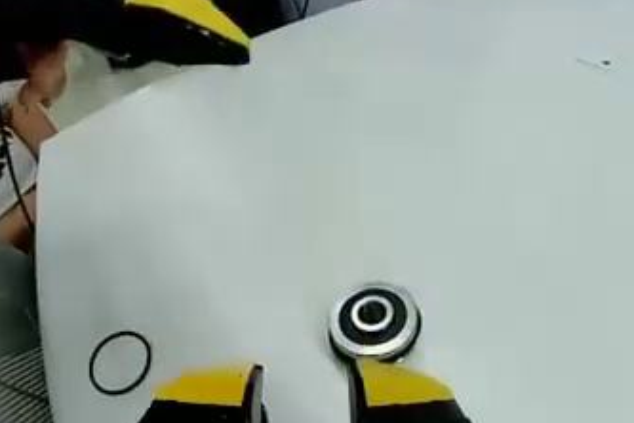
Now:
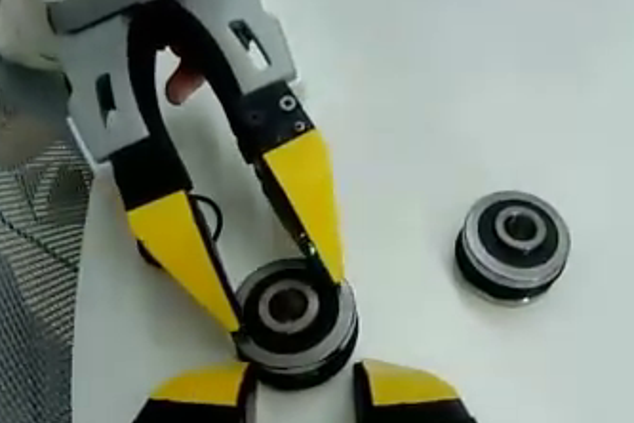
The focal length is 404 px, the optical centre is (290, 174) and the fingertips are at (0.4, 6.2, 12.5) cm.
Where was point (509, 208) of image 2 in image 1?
[362, 299]
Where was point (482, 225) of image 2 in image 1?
[342, 318]
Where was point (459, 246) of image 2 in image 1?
[330, 333]
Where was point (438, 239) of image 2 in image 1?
[315, 328]
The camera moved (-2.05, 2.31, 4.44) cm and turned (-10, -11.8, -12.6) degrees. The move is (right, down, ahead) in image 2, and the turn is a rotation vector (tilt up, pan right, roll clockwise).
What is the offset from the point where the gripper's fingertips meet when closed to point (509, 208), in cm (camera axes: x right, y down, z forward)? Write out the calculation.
Match in image 1: (362, 299)
Lens distortion: too large to triangulate
Depth ~ 13.1 cm
Right of the camera ~ 7.9 cm
Down from the camera ~ 1.2 cm
Offset = (right, down, depth) - fingertips = (7.9, 1.2, 13.1) - (0.4, 6.2, 12.5) = (7.5, -5.0, 0.6) cm
Is that point where the fingertips would close? no
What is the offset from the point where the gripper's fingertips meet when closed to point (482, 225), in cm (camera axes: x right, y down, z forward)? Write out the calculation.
Match in image 1: (342, 318)
Lens distortion: too large to triangulate
Depth ~ 13.2 cm
Right of the camera ~ 6.9 cm
Down from the camera ~ 1.8 cm
Offset = (right, down, depth) - fingertips = (6.9, 1.8, 13.2) - (0.4, 6.2, 12.5) = (6.5, -4.4, 0.7) cm
Is that point where the fingertips would close? no
